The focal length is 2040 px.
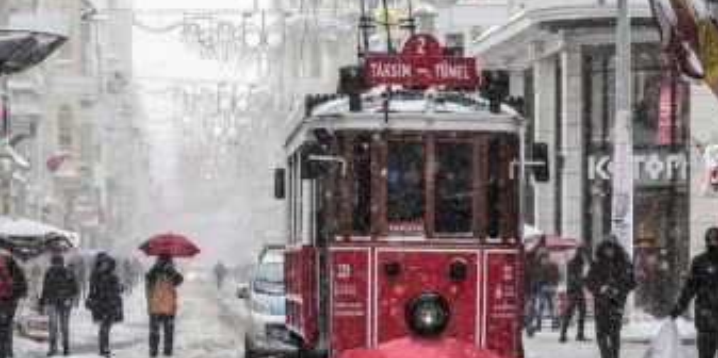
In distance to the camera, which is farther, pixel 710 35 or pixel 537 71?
pixel 537 71

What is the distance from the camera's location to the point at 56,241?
36.9 metres

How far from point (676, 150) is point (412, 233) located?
1141 inches

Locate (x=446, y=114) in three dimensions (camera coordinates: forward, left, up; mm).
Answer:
(18961, -813, 605)

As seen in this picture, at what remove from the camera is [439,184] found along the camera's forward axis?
18.9m

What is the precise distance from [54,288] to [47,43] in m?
3.68

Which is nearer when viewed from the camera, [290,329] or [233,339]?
[290,329]

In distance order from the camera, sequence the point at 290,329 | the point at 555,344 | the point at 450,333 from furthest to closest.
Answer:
1. the point at 555,344
2. the point at 290,329
3. the point at 450,333

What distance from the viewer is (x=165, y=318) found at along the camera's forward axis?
30761 mm

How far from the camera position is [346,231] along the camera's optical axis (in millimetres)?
18839

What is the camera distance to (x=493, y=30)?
53447 mm

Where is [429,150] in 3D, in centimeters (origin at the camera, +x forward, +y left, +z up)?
(1897, -65, 27)

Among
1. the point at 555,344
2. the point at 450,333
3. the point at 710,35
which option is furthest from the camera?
the point at 555,344

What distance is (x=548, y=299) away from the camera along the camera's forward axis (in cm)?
4313

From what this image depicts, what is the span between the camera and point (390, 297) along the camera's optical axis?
61.6ft

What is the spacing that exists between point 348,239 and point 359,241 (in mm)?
100

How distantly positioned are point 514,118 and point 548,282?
893 inches

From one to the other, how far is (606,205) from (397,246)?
30442 mm

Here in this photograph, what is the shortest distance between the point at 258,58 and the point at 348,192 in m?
27.2

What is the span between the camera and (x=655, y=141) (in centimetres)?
4726

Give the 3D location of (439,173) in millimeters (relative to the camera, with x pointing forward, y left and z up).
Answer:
(18944, -753, 50)

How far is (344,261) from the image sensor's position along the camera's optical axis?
61.5 feet

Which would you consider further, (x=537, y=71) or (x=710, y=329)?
(x=537, y=71)
